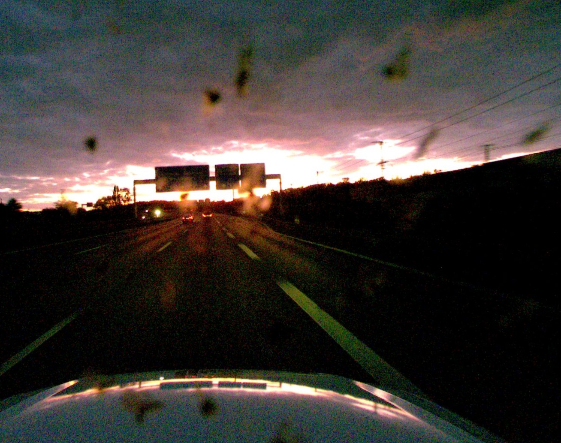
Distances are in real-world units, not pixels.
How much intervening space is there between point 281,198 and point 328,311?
63572mm

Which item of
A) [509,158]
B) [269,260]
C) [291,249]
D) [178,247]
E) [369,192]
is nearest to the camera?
[269,260]

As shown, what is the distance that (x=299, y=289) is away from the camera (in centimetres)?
859

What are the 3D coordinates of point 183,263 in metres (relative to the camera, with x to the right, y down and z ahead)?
(-3.16, 1.35, 13.18)

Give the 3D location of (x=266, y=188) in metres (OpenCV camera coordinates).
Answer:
(-2.64, -5.47, 69.20)

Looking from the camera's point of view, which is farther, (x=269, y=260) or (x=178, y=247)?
(x=178, y=247)

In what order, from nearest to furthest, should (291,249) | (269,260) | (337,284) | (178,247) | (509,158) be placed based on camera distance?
(337,284)
(269,260)
(291,249)
(178,247)
(509,158)

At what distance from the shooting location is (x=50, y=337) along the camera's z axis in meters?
4.93

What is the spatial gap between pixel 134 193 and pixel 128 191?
1.19 m

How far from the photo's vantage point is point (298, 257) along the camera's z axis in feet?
48.3

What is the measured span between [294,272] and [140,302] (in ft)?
15.9

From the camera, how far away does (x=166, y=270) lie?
1134 cm

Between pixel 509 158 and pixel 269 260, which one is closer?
pixel 269 260

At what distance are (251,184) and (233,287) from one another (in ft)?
199

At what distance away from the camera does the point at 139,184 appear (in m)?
65.9

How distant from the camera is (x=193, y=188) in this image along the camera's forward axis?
67026mm

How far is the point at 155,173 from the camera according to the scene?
215 feet

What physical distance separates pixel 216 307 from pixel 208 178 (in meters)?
62.2

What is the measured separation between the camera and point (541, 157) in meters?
29.7

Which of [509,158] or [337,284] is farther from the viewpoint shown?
[509,158]

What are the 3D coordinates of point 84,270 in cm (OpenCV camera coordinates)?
(-567, 143, 1129)

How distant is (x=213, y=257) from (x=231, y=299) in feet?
24.5

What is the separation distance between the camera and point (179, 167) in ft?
219
